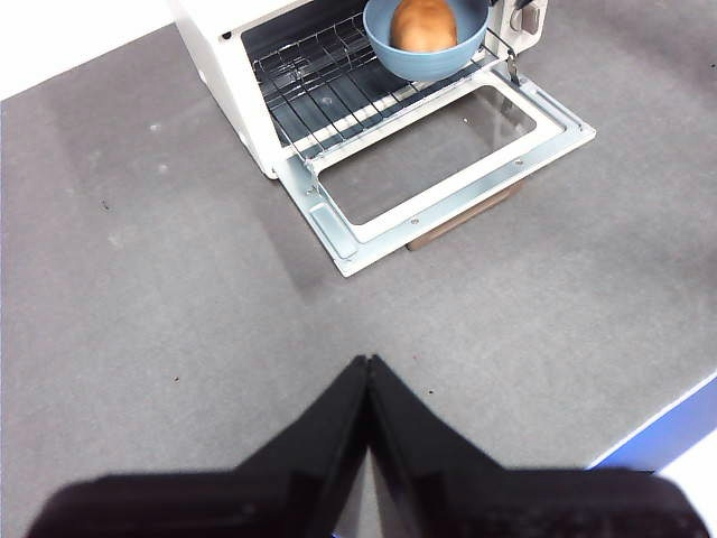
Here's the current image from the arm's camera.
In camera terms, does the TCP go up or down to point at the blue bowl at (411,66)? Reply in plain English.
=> Needs to go up.
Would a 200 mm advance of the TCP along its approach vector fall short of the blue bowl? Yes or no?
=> Yes
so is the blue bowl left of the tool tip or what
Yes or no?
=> No
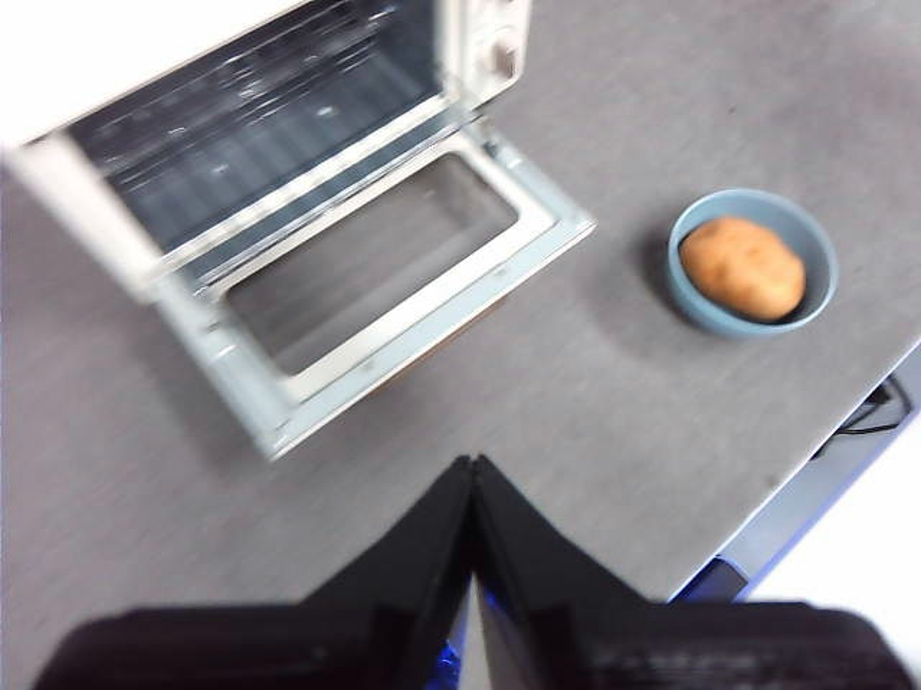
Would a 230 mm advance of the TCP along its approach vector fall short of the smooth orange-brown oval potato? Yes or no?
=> Yes
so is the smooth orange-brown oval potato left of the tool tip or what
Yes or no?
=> No
